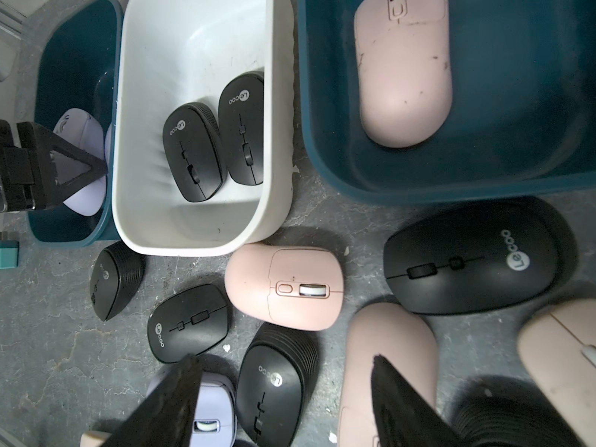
For the black mouse at <279, 364> and the white bin at <193, 44>, which is closer to the gripper's fingertips? the black mouse
Which direction on screen, down or up, brings the pale pink oval mouse at <282, 283> to the white bin at <193, 44>? up
Measured from the camera, is the white bin at <193, 44> farther or closer than the pale pink oval mouse at <282, 283>? farther
